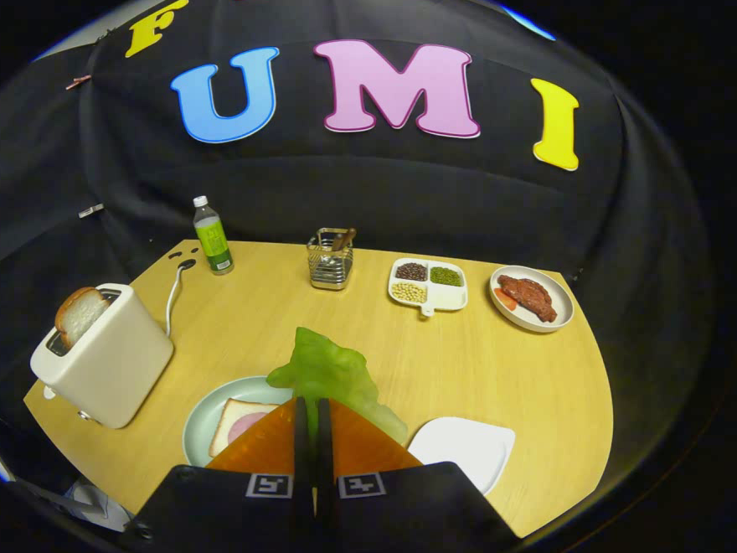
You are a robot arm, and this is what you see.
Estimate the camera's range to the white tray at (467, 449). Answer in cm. I'd estimate 26.8 cm.
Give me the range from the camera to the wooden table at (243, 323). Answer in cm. 47.4 cm from the camera.
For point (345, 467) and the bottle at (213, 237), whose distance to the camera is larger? I think the bottle at (213, 237).
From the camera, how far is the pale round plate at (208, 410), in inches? About 11.1 in.
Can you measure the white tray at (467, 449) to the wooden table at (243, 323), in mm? My estimate is 452 mm.
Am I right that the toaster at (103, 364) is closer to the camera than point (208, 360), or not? yes
